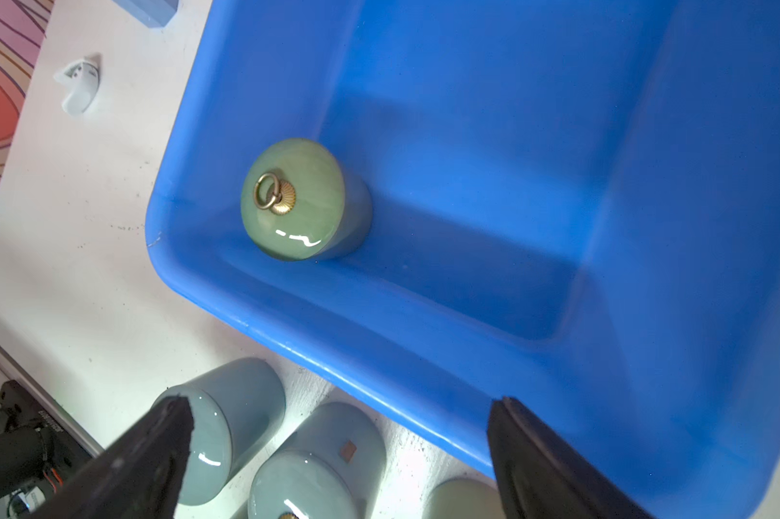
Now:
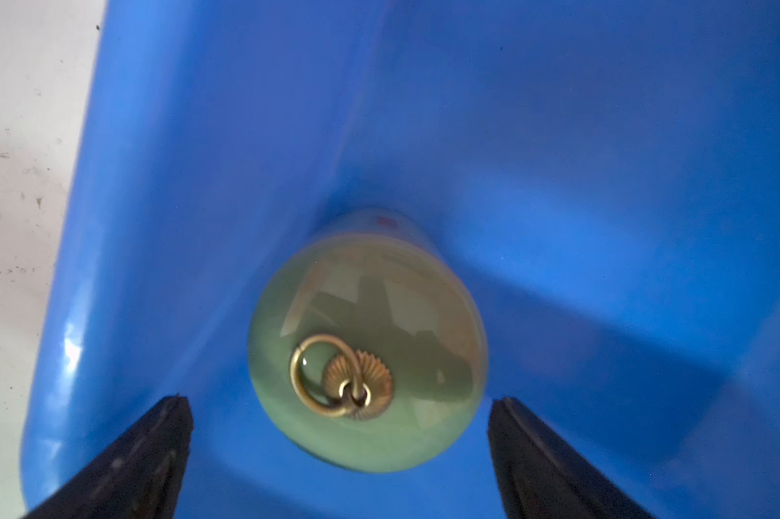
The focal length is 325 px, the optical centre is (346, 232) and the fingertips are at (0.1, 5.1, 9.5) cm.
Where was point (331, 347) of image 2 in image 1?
[271, 179]
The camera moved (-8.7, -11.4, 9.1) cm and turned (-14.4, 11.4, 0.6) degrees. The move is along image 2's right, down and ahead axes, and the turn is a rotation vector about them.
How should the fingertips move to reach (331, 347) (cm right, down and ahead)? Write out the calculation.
In image 1: (271, 179)
Lens distortion: small
Corrected for the turn = (271, 179) rotated by (14.4, -11.4, -0.6) degrees = (188, 83)
Parallax in y = 83 - 347 = -264 px
Pixels from centre = 83 - 232 = -149 px
Depth = (focal length * move down - pixels from centre * move ahead) / parallax = (325 * (-11.4) - (-149) * 9.1) / (-264) = (-3705 - (-1355.9)) / (-264) = -2349.1 / (-264) = 8.9 cm
Right of the camera ~ -0.4 cm
Down from the camera ~ 2.9 cm
Offset = (right, down, depth) - fingertips = (-0.4, 2.9, 8.9) - (0.1, 5.1, 9.5) = (-0.5, -2.2, -0.6) cm
Between the fingers? no
